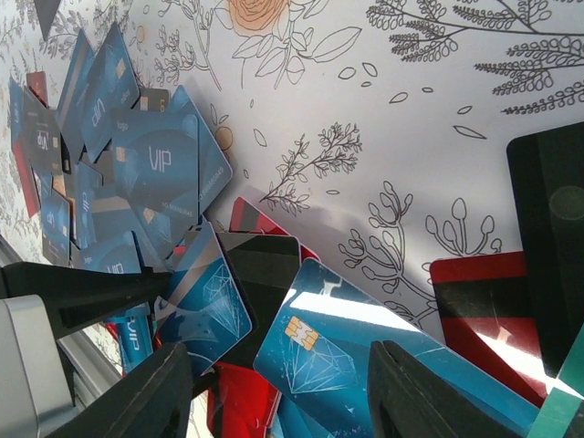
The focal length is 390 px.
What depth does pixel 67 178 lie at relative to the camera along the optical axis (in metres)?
0.32

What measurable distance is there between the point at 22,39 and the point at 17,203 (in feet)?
0.64

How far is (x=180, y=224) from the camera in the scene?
0.20m

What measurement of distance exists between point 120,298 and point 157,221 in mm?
48

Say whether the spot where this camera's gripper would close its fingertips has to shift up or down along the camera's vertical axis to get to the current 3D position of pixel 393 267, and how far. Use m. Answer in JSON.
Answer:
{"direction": "up", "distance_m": 0.019}

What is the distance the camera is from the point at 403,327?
0.12 meters

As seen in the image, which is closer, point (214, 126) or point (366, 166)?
point (366, 166)

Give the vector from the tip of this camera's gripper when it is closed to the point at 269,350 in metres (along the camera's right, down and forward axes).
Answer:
(-0.007, 0.015, 0.051)

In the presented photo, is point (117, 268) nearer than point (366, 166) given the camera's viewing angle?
No

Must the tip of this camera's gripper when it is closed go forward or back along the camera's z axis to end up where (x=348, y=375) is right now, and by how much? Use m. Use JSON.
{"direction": "forward", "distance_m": 0.035}

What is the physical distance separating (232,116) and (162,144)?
0.05 metres

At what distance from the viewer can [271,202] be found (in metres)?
0.16

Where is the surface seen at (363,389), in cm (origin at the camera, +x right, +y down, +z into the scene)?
(2.3, 5.6, 12.9)

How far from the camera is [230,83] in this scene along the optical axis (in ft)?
0.56

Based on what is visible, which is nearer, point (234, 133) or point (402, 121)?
point (402, 121)

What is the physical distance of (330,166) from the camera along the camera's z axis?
14.1 centimetres

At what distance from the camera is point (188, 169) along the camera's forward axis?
0.19m

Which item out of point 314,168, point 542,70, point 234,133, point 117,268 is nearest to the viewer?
point 542,70

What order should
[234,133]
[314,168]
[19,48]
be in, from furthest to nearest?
[19,48] > [234,133] > [314,168]

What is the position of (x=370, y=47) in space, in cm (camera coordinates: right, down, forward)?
(2.5, -5.4, 12.5)

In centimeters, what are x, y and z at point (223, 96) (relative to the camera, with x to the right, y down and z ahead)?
(-3.1, -5.5, 17.6)

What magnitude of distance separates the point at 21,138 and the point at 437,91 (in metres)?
0.43

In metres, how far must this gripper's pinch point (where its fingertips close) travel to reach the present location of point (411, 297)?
0.05

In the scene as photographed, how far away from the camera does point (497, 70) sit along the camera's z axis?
102 mm

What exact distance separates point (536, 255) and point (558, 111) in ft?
0.12

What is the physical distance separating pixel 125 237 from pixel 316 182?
0.16 meters

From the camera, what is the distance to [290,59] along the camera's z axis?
0.15m
